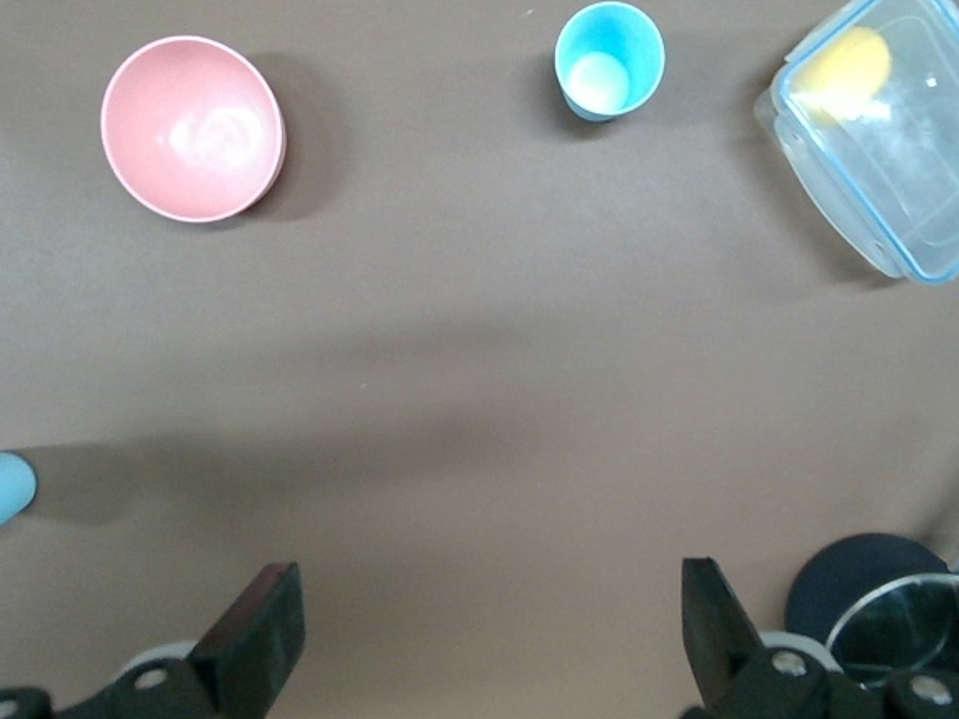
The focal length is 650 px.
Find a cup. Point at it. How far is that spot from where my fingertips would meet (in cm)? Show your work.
Where the fingertips would meet: pixel (495, 568), depth ≈ 16.4 cm
Cup: pixel (609, 47), depth ≈ 51.0 cm
Ahead = object depth − fingertip depth = 51.0 − 16.4 = 34.6 cm
Right of the fingertips ≈ 6.8 cm
Down from the fingertips ≈ -28.6 cm
Straight-line distance = √(ahead² + right² + down²) = √(34.6² + 6.8² + (-28.6)²) = 45.4 cm
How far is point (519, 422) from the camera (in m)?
0.57
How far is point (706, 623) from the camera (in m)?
0.13
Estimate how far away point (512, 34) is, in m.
0.52
